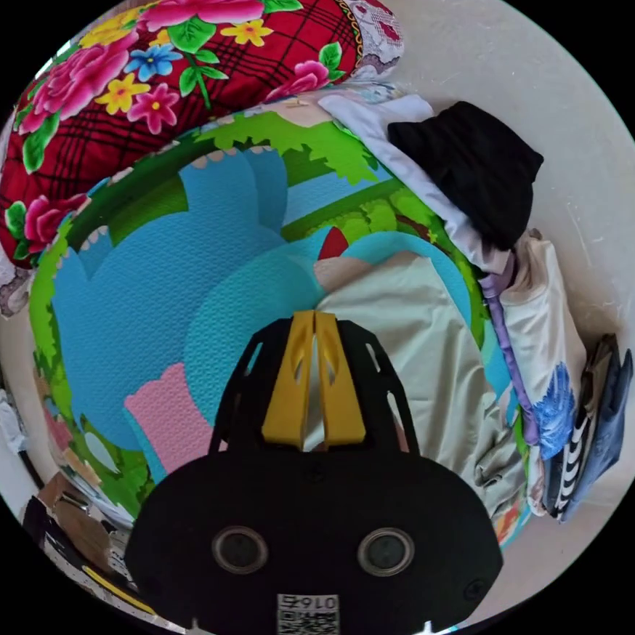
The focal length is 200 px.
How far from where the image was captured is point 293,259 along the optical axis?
8.27 inches

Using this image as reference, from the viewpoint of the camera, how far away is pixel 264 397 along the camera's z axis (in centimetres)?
6.9

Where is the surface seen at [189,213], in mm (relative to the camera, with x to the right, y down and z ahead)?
(-148, -120, 190)

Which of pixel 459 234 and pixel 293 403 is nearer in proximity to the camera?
pixel 293 403

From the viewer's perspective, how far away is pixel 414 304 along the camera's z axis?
215 millimetres

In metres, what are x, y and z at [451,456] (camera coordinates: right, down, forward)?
(0.189, 0.196, 0.211)

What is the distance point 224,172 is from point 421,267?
26.9 cm

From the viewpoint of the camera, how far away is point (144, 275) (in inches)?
6.80

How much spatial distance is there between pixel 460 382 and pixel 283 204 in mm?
317

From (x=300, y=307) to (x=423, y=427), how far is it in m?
0.208

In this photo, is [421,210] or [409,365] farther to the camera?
[421,210]

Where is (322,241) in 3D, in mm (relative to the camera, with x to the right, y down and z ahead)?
(5, -85, 220)

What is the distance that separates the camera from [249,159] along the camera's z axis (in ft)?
0.699

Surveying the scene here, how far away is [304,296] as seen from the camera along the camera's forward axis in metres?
0.208

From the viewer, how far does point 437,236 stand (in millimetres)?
257

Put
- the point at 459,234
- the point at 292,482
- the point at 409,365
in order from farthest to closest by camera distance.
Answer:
1. the point at 459,234
2. the point at 409,365
3. the point at 292,482

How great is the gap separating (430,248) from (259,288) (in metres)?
0.232

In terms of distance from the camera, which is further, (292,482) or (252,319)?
(252,319)

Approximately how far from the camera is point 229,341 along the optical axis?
0.187m

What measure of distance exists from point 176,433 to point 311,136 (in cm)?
42.7

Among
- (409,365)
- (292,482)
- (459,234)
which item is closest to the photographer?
(292,482)

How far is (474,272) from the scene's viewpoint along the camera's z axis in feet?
0.864

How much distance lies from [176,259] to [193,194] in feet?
0.285
